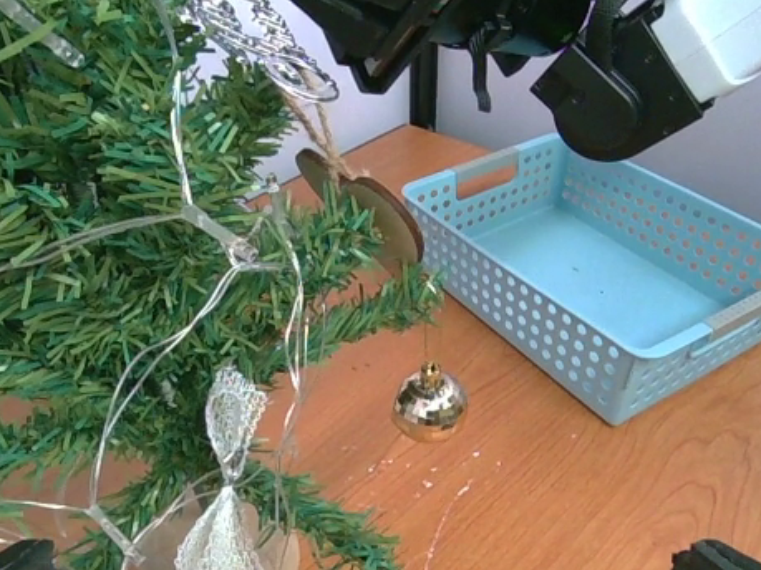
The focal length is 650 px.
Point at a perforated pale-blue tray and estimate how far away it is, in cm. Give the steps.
Location: (620, 279)
Opposite edges: (490, 156), (735, 356)
Apparent size = √((735 − 490)² + (356 − 156)²) = 316 px
Real size ≈ 29.4 cm
Distance from the camera = focal length × real size / apparent size = 650 × 29.4 / 316 = 60.5 cm
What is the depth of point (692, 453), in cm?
46.3
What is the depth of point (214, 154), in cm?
19.9
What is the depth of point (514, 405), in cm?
50.7
